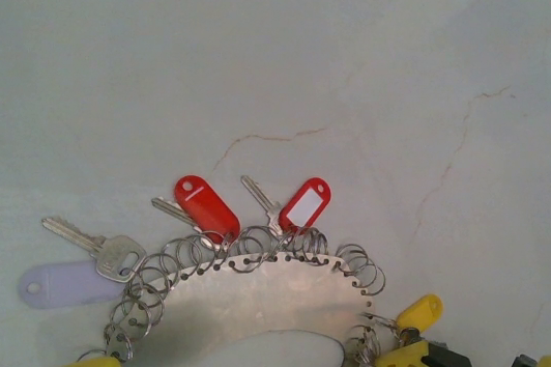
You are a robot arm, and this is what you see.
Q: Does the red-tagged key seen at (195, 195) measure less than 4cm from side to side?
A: yes
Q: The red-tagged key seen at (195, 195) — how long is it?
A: 4.2cm
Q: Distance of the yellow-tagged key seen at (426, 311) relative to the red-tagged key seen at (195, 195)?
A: 19.4cm
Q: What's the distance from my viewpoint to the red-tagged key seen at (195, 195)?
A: 24.4cm
